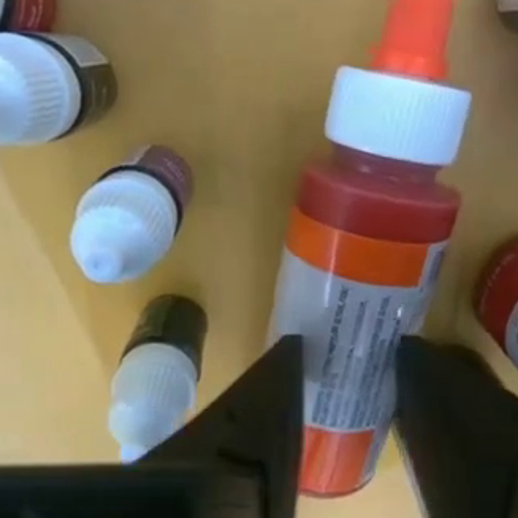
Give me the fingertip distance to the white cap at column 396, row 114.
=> 49 mm.
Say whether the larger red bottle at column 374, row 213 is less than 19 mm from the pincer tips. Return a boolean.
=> False
